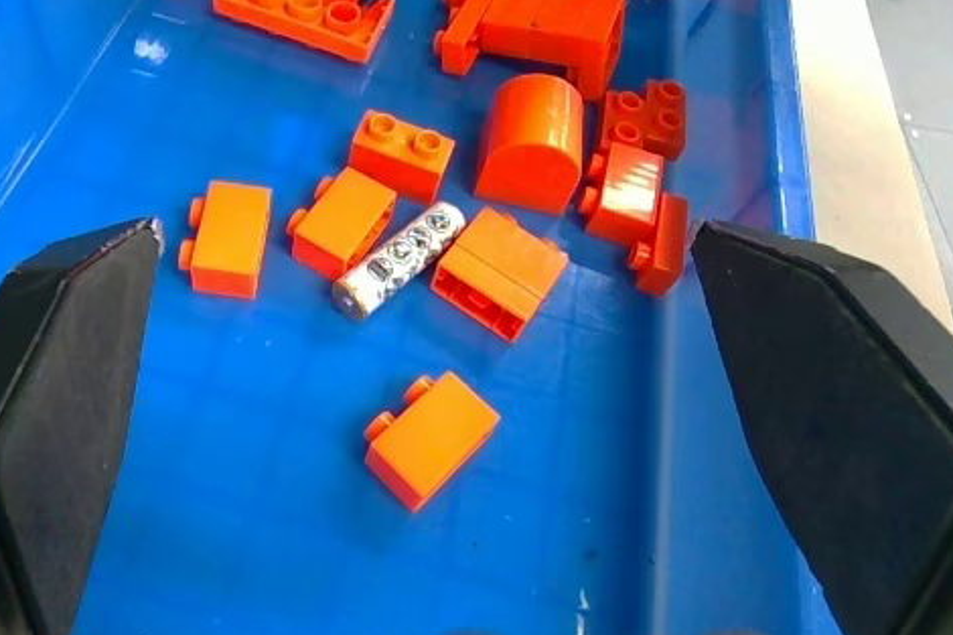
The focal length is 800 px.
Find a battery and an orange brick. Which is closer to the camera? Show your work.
Battery: at (418, 244), depth ≈ 22.9 cm
Orange brick: at (418, 447), depth ≈ 19.4 cm
Depths: 19.4 < 22.9
Answer: orange brick
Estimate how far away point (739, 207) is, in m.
0.217
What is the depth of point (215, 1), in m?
0.281
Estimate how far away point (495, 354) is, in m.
0.226
